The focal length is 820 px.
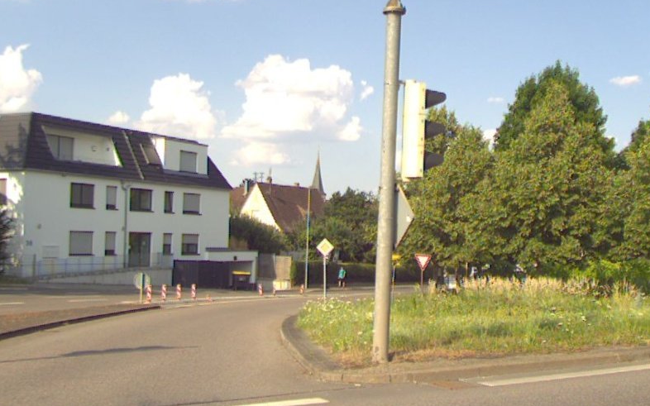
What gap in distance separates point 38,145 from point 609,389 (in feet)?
151

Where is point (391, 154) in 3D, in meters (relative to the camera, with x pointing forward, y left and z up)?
(9.94, -0.80, 0.56)

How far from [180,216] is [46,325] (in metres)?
40.9

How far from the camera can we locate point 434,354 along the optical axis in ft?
33.1

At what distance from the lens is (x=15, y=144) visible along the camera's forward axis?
49.5m

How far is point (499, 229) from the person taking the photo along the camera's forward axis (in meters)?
38.3

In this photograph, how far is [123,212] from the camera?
55.0m

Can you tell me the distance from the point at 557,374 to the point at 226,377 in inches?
154

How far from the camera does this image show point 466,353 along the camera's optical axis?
33.7 feet

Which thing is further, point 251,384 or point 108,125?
point 108,125

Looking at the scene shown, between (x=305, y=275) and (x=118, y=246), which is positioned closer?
(x=118, y=246)

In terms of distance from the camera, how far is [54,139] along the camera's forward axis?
2093 inches

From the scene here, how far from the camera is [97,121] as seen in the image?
55567 millimetres

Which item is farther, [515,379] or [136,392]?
[515,379]

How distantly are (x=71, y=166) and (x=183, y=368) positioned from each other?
43071 millimetres

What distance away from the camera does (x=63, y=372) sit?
10.1 m

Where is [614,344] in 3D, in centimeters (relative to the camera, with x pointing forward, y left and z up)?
(1147, -411, -193)

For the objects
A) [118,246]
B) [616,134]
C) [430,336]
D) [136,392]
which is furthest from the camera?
[616,134]

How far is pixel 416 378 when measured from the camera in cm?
919

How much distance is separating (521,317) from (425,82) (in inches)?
257

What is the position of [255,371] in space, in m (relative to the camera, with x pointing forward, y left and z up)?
(10.12, 0.86, -2.02)

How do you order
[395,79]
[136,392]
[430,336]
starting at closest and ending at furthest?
1. [136,392]
2. [395,79]
3. [430,336]

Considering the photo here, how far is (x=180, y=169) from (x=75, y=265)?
11923mm
